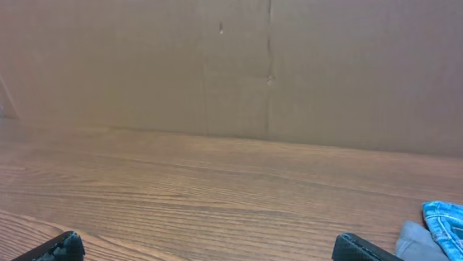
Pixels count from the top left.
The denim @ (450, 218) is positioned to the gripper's right.
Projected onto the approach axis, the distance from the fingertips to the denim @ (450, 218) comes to 19.6 cm.
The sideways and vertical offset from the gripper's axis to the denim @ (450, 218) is 30.2 cm to the right and 14.7 cm down.
